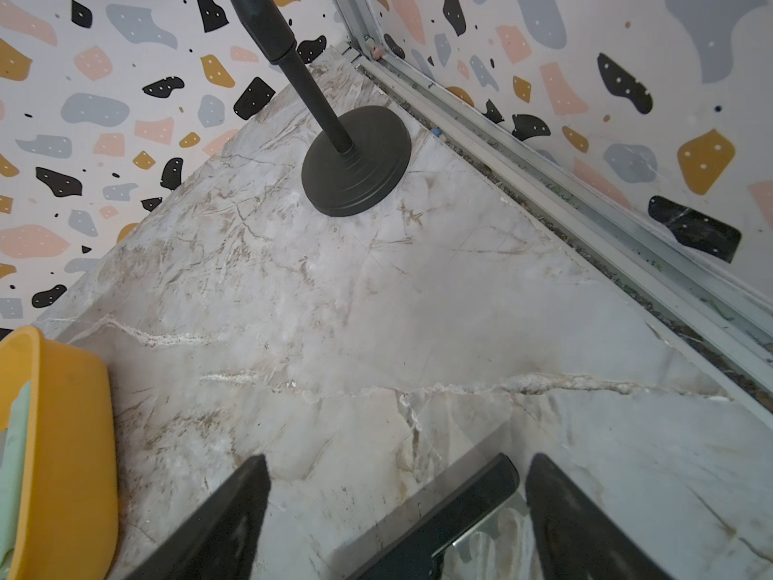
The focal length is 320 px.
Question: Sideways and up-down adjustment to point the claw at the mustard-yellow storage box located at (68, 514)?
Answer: Left: 24 cm; down: 15 cm.

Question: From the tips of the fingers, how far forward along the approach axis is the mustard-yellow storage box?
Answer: Roughly 8 cm.

